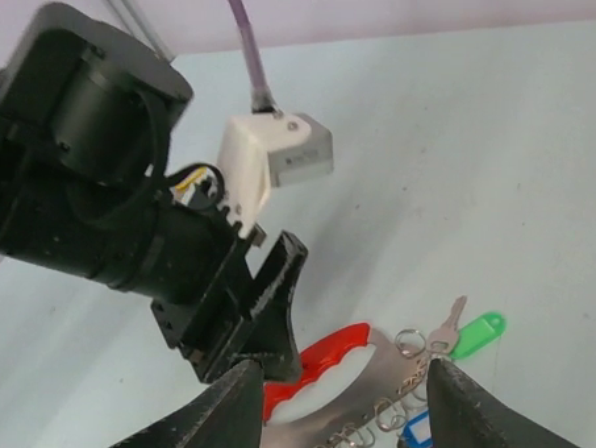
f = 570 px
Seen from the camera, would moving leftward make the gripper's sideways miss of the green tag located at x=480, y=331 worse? yes
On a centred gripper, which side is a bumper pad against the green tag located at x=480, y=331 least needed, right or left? left
